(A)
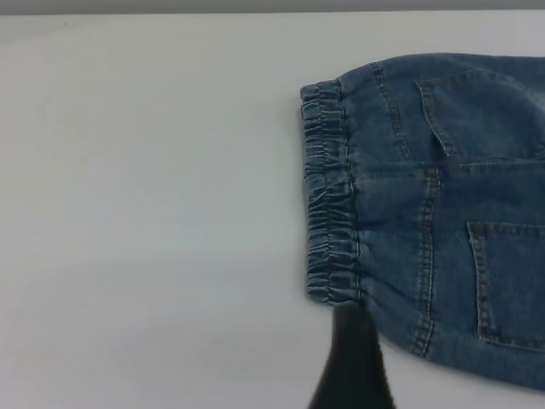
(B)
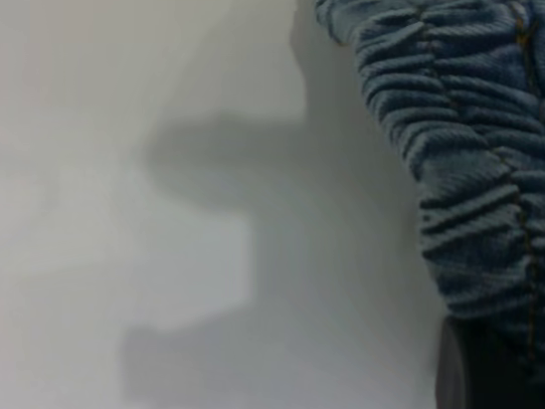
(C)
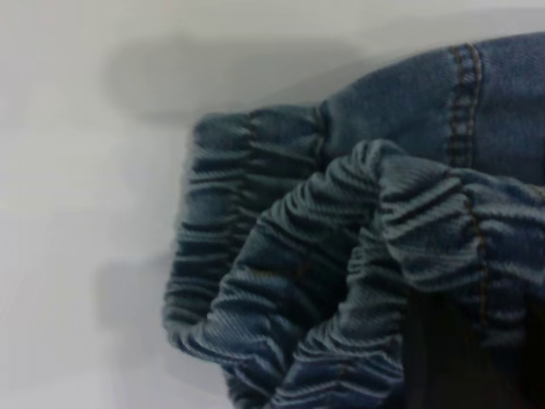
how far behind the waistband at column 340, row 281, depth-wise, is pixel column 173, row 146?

4.4 cm

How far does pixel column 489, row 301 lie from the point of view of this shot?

12.0 cm

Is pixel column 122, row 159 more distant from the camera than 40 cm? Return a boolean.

False

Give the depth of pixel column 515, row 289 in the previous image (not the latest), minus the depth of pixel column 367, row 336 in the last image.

-2.2 cm

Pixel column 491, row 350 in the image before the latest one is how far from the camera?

10.8 cm

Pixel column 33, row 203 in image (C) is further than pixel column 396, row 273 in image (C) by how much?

6.2 cm

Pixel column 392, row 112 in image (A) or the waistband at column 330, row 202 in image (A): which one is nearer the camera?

The waistband at column 330, row 202 in image (A)

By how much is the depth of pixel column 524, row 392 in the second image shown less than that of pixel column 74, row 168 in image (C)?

10.8 cm

